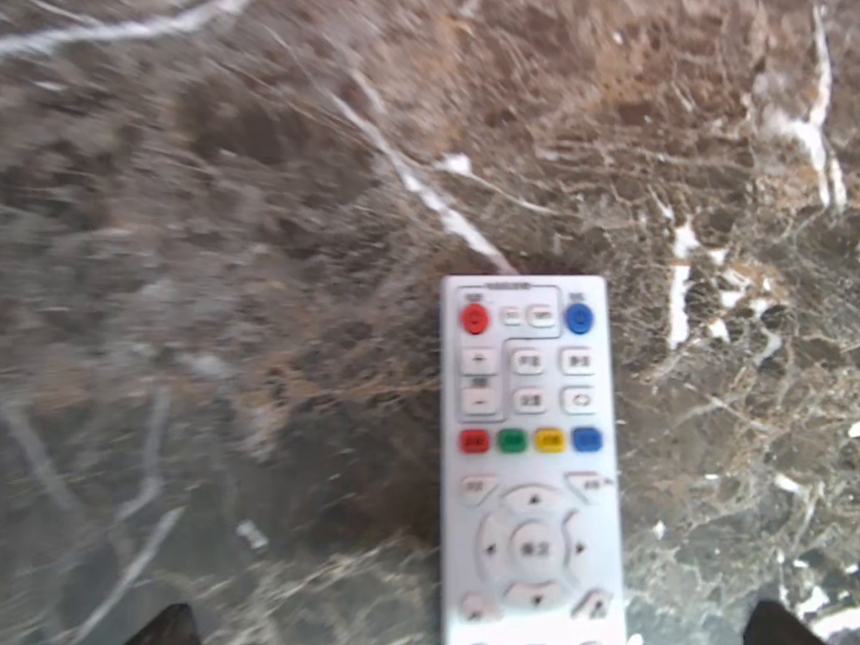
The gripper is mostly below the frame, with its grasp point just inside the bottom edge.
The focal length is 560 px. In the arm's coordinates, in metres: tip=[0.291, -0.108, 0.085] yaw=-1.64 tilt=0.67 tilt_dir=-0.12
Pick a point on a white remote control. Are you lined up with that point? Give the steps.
White remote control: at (534, 581)
Going straight down, the gripper lands at: (451, 560)
Error right in the picture: about 0.023 m
Error up in the picture: about -0.006 m
Picture right, in the arm's axes = (cos(yaw), sin(yaw)) = (cos(-1.64), sin(-1.64)) = (-0.069, -0.998)
Picture up, in the arm's axes = (-sin(yaw), cos(yaw)) = (0.998, -0.069)
Move = error right * picture right + error up * picture up = 0.023 * (-0.069, -0.998) + (-0.006) * (0.998, -0.069) = (-0.008, -0.023) m
New position = tip + move = (0.291, -0.108) + (-0.008, -0.023) = (0.283, -0.131) m
Length of the move = sqrt((-0.008)^2 + (-0.023)^2) = 0.024 m
Lined up (within 0.02 m)? 0.024 >= 0.02, so no
